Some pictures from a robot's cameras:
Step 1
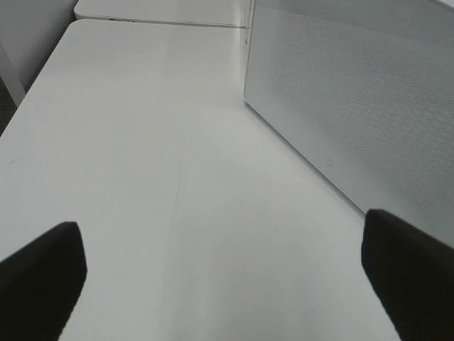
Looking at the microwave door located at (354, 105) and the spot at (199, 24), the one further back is the spot at (199, 24).
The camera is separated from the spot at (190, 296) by 38.0 centimetres.
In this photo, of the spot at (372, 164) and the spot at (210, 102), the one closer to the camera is the spot at (372, 164).
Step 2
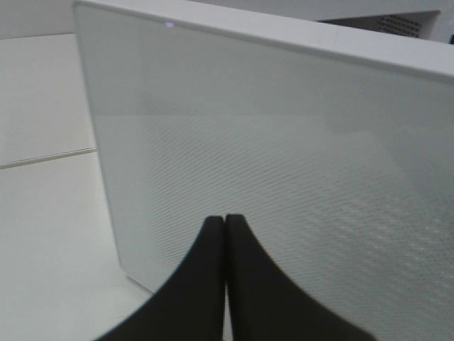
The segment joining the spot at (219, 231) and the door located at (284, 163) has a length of 8.3 centimetres.
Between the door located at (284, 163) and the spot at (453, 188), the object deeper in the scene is the door located at (284, 163).
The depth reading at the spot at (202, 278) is 8.0 centimetres.
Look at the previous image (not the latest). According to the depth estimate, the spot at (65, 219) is 43.9 centimetres from the camera.
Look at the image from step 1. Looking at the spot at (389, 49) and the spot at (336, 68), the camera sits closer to the spot at (389, 49).
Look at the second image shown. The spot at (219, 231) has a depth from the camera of 10.4 centimetres.
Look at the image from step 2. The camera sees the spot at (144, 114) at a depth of 21.7 centimetres.
